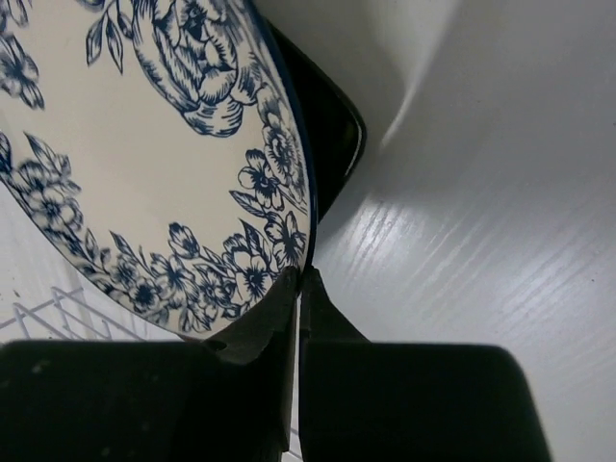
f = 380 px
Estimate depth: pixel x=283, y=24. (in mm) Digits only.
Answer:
142
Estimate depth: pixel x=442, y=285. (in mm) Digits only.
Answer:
168
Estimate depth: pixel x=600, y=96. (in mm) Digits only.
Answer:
111
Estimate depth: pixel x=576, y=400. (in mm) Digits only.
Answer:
167
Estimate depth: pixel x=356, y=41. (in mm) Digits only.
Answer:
133
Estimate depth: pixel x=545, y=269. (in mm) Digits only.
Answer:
144
